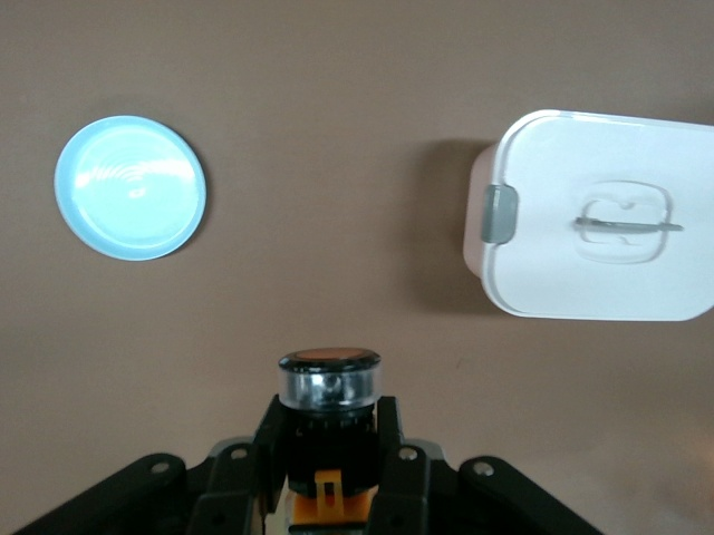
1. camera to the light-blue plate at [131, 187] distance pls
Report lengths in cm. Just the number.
57.1
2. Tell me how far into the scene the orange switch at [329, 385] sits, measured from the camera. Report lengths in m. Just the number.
0.138
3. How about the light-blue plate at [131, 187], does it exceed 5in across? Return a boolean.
True
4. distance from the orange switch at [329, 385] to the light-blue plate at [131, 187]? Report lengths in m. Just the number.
0.544
